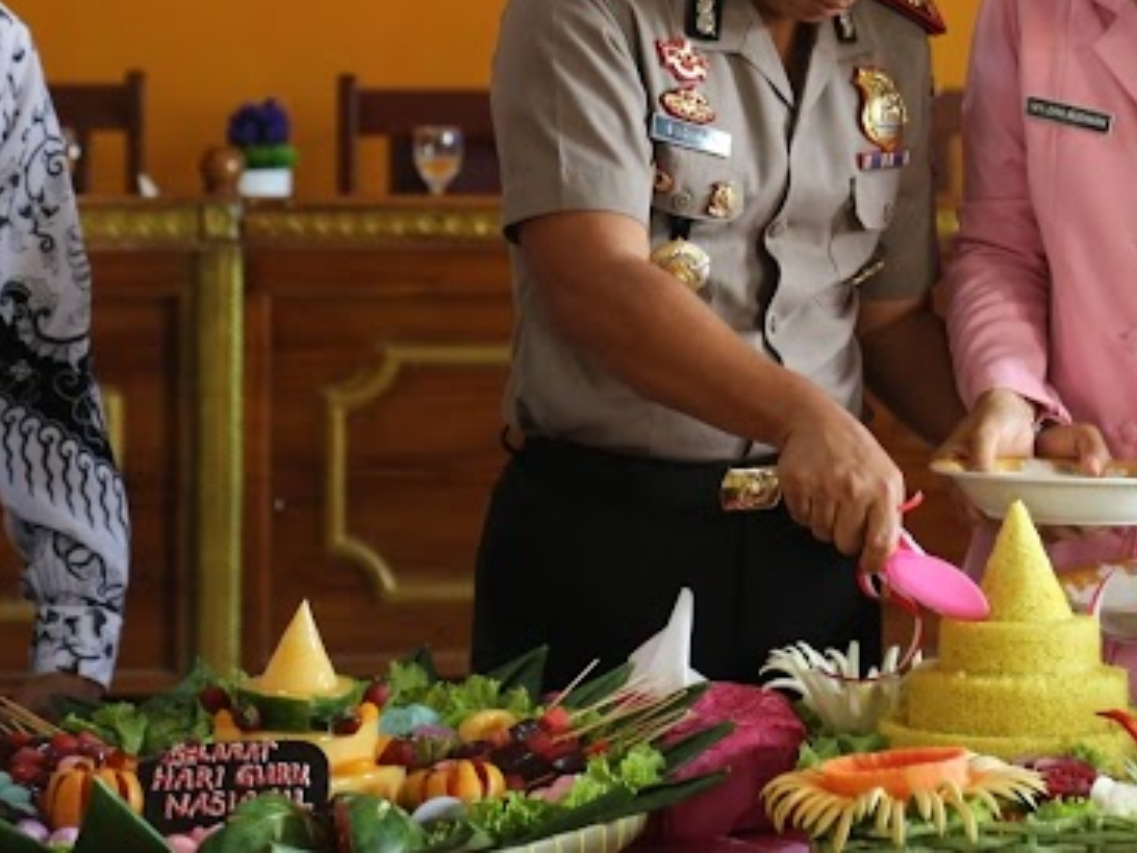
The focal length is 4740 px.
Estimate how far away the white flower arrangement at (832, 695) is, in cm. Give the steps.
Edge pixels: (762, 673), (902, 685)
Actual size ~ 10.0 cm
Apparent size = sqrt((902 - 762)**2 + (685 - 673)**2) = 141 px
Depth = focal length * actual size / apparent size = 4740 * 10.0 / 141 = 336.2 cm
